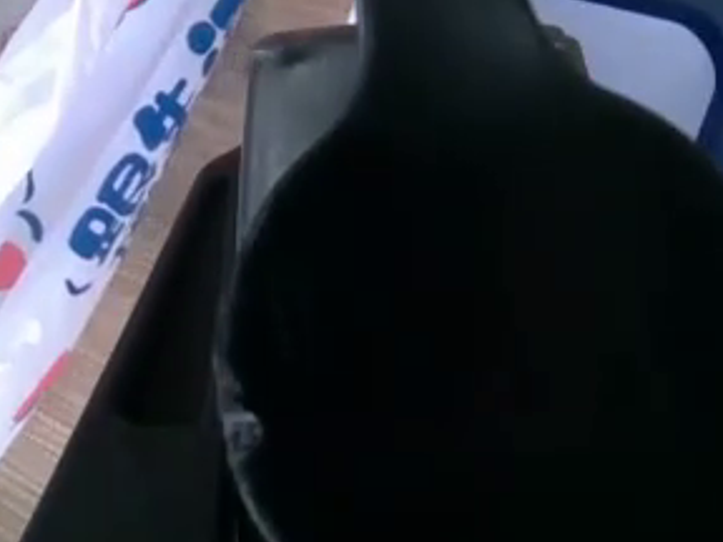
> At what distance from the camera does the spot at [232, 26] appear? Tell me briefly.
Close to 23.9 cm.
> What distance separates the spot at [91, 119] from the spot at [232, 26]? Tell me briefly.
It's about 6.4 cm.
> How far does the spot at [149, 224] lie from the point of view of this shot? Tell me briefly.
Approximately 26.2 cm.
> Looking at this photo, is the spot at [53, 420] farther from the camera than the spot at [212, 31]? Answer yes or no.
yes
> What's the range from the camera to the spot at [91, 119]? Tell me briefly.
19.4 cm, roughly.
